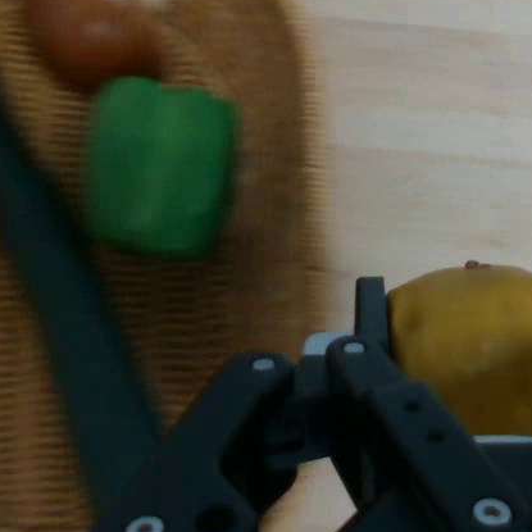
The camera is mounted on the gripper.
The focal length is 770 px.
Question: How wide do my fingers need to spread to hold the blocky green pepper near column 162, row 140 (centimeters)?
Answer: 6.2 centimeters

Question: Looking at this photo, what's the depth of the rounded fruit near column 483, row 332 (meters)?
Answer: 0.164 meters

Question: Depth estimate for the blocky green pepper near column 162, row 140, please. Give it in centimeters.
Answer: 33.8 centimeters

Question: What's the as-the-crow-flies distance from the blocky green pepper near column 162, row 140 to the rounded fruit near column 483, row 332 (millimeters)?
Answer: 214 millimeters

